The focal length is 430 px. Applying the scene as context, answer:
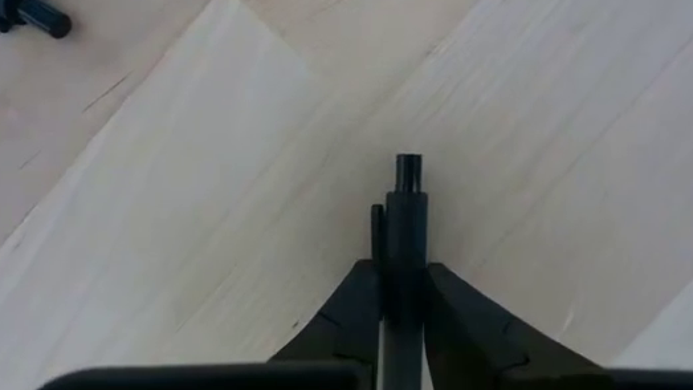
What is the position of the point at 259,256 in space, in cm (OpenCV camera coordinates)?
(-2.1, 1.5, 10.6)

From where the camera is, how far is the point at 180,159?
0.105 meters

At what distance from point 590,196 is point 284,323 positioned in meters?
0.083

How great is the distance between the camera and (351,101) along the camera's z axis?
10.3 cm

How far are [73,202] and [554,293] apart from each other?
12.1 cm

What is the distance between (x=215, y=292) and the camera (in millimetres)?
107

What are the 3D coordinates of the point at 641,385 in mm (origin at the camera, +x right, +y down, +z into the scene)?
(24, 15, 33)

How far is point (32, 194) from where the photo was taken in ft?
0.347

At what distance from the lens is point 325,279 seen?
0.107 m

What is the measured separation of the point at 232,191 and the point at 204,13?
4.1 centimetres

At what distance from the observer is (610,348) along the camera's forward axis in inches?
4.22

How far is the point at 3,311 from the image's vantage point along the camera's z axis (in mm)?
108

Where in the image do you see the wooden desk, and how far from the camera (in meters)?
[600,130], 0.103 meters

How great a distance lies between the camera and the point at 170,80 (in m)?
0.103

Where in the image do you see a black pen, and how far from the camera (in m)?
(404, 224), 0.097 m

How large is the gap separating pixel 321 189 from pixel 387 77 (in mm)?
31
